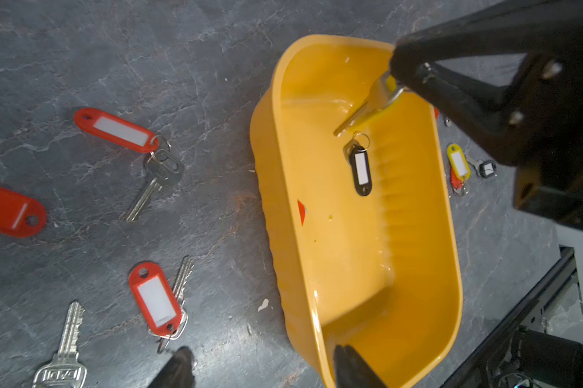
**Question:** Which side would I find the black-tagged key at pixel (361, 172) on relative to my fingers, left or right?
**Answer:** right

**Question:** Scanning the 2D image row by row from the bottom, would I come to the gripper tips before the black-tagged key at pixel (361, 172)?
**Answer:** yes

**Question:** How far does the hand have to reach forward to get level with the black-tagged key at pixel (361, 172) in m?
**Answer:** 0.193

